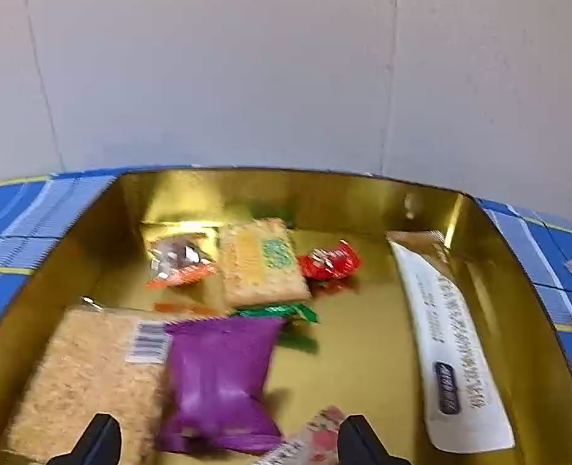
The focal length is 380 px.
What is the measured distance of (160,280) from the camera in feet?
0.727

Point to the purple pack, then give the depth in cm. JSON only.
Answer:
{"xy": [218, 380], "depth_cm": 14.9}

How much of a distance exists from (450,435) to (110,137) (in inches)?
17.12

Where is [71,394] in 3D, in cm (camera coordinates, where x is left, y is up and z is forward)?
(9.9, -7.2, 14.3)

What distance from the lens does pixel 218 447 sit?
14.7cm

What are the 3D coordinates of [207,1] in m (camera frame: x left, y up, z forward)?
(0.065, 0.238, 0.326)

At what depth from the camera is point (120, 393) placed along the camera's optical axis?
146 mm

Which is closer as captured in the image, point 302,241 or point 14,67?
point 302,241

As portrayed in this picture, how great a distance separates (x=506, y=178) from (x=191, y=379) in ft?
1.400

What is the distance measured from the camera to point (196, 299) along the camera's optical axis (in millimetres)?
234

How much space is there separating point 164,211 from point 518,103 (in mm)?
394

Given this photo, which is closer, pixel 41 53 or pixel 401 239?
pixel 401 239

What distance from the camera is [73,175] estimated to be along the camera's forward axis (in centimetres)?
38.6

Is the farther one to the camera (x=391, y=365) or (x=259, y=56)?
(x=259, y=56)

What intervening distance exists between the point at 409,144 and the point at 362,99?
0.072 metres

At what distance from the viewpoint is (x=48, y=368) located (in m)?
0.152

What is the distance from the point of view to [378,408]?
0.576ft

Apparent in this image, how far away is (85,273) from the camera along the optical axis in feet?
0.737
